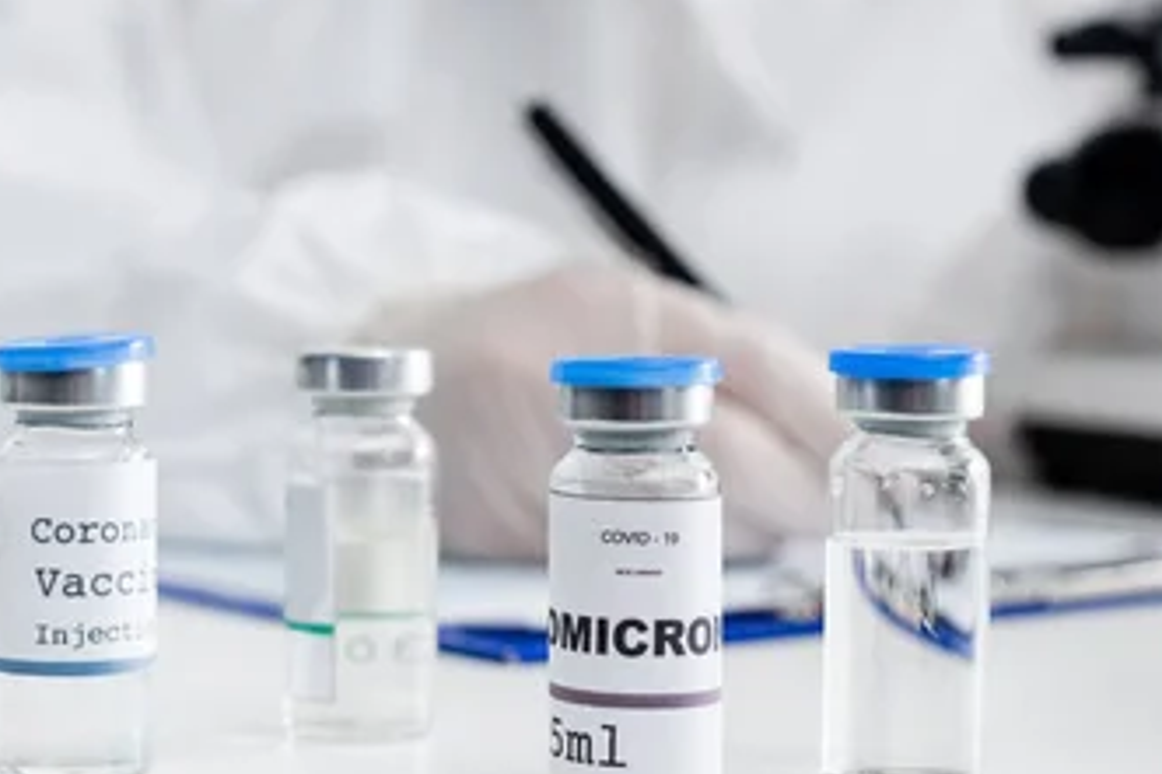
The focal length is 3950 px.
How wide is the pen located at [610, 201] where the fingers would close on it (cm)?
Best guess: 0.8 cm.
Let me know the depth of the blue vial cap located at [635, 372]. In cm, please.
Roughly 58.2 cm.
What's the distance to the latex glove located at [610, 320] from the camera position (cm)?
The depth is 81.0 cm.
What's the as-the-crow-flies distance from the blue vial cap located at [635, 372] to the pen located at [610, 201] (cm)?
Looks like 34.8 cm.
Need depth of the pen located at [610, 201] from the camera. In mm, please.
Somewhere near 930 mm.
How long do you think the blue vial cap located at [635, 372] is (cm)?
It's about 2.4 cm long.
